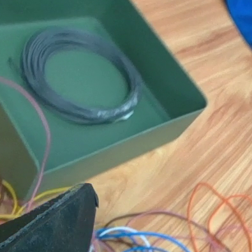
In the real scene, the spot at column 147, row 9 and the dark coil near column 76, row 75 are separated by 182 mm, point to point.
Between the dark coil near column 76, row 75 and the spot at column 128, row 224, the greater distance from the camera belongs to the dark coil near column 76, row 75.
The spot at column 62, row 84 lies at roughly 429 mm from the camera.
From the spot at column 83, row 217 to the spot at column 128, row 224 it is 232 mm.
Between the spot at column 215, row 82 and the spot at column 92, row 98, the more distant from the lens is the spot at column 215, row 82.
